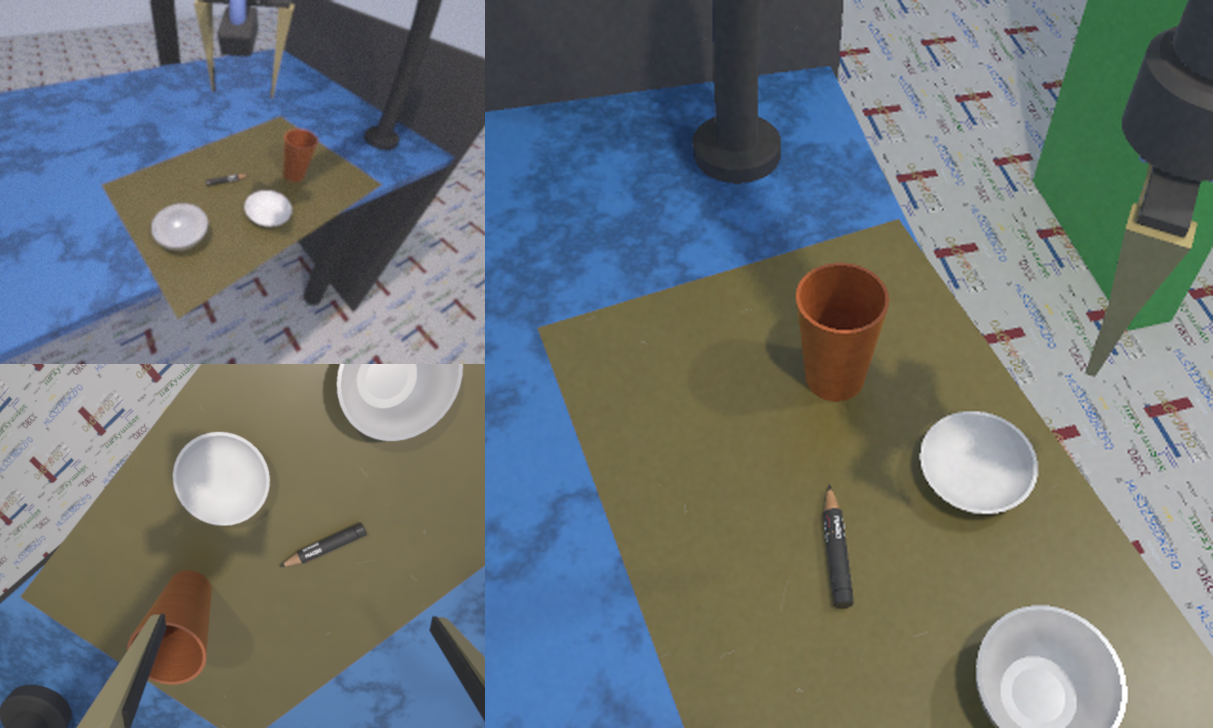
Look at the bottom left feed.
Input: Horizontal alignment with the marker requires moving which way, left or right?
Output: right
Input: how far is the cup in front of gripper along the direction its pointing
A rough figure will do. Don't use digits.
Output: nineteen centimetres
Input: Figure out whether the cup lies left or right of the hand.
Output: left
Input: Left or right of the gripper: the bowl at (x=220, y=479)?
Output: left
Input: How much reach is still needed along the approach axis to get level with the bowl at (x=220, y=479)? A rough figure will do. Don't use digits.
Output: twenty-eight centimetres
